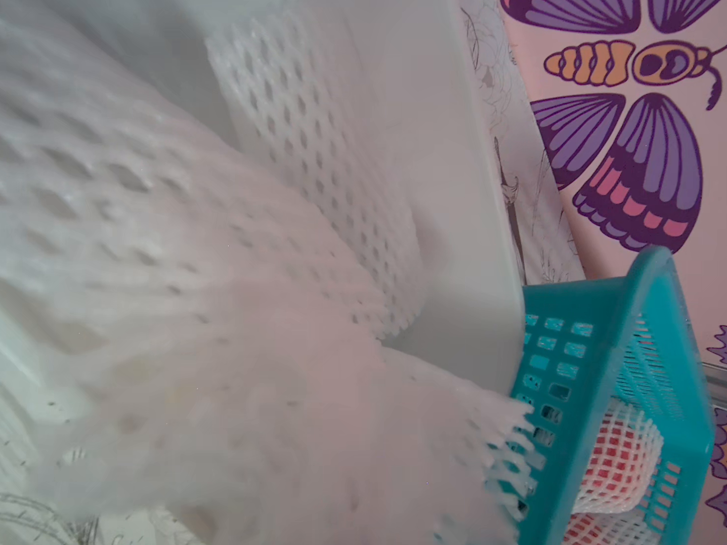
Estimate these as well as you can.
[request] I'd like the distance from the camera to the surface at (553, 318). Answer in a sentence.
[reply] That's 7.6 inches.
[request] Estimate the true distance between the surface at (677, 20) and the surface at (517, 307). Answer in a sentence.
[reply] It's about 8.4 inches.
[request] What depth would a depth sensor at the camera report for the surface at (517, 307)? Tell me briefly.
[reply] 7.2 inches or so.
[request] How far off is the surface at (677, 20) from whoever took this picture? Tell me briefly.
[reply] Somewhere near 9.5 inches.
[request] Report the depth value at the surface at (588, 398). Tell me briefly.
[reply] Somewhere near 6.1 inches.
